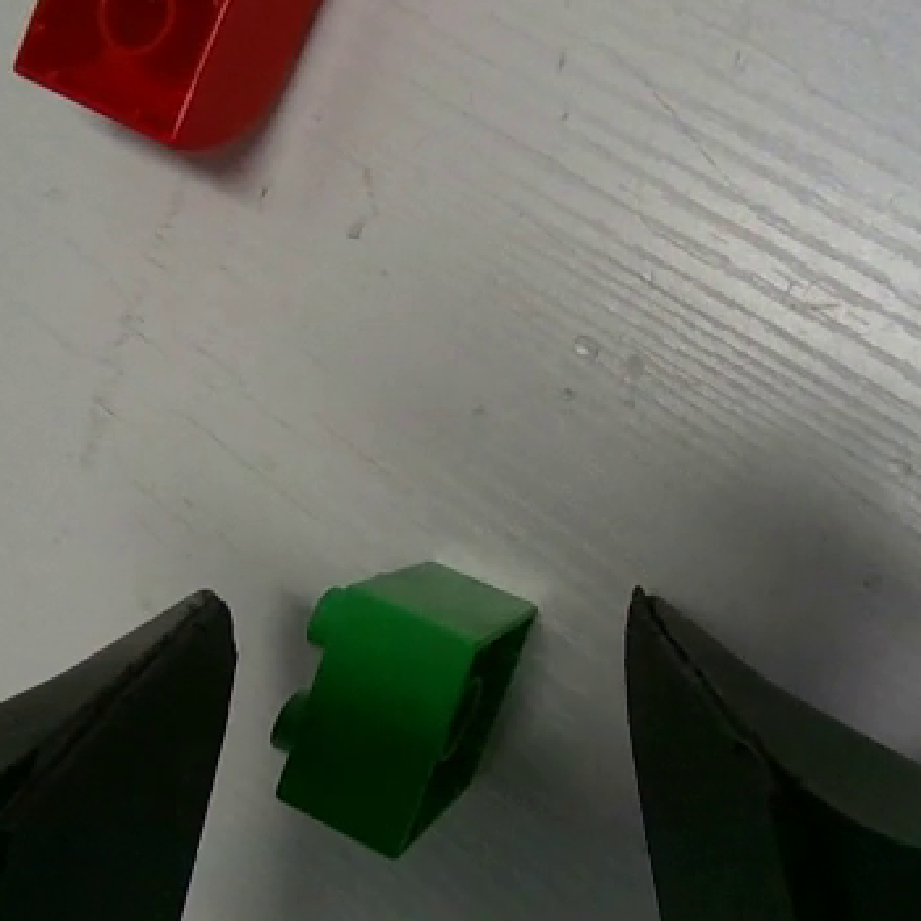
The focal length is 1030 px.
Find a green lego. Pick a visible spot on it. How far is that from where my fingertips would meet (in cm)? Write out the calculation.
Where the fingertips would meet: at (426, 620), depth ≈ 14.9 cm
Green lego: at (405, 715), depth ≈ 13.0 cm
Forward = object depth − fingertip depth = 13.0 − 14.9 = -1.9 cm
Right of the fingertips ≈ -0.2 cm
Down from the fingertips ≈ 1.0 cm
Distance = √(forward² + right² + down²) = √((-1.9)² + (-0.2)² + 1.0²) = 2.2 cm
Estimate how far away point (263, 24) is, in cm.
14.9
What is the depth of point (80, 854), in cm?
9.1
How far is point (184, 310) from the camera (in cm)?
17.2
